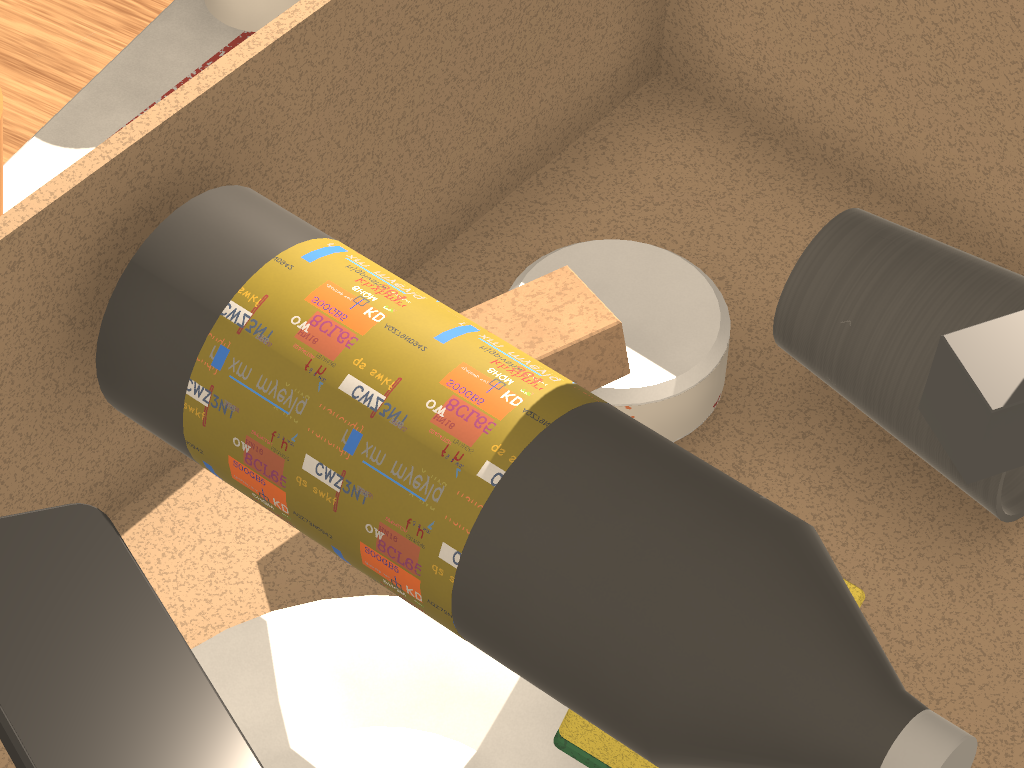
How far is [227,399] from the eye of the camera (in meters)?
0.993

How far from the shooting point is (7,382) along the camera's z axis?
3.358 feet

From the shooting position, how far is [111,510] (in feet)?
3.669

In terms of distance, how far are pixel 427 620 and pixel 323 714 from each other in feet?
0.159

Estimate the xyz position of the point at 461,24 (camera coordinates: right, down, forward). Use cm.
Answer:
(-1.9, -13.3, 114.3)

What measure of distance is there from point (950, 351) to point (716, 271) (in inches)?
8.04

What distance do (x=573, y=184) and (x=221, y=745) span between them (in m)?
0.379

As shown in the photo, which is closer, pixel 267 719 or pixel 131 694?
pixel 131 694

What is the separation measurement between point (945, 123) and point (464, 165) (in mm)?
187

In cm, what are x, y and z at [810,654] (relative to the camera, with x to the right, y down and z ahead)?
(8.8, 8.0, 91.6)

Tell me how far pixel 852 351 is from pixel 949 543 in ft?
0.260

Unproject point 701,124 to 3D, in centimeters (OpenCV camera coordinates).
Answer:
(7.8, -10.7, 127.3)

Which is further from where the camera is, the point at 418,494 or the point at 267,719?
the point at 267,719

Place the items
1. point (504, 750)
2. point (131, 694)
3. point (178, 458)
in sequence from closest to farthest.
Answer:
point (131, 694)
point (504, 750)
point (178, 458)

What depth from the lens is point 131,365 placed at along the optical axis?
101.5 cm

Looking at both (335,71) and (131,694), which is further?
(335,71)

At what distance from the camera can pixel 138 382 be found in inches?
39.99

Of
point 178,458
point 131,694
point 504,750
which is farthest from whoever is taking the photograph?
point 178,458

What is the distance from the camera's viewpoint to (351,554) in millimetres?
987

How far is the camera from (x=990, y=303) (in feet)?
3.595

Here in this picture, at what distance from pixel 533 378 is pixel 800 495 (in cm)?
19.7

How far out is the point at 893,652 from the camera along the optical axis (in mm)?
1090

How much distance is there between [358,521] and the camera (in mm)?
973
